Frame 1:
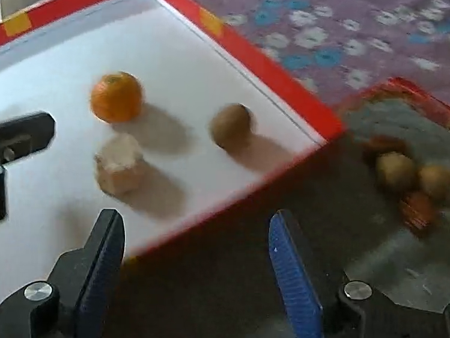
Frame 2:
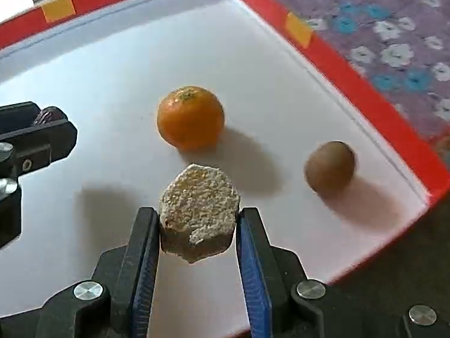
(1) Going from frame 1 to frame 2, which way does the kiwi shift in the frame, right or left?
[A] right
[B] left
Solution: A
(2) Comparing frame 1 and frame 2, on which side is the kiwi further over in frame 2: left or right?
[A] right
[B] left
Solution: A
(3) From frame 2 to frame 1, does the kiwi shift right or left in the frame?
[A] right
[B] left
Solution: B
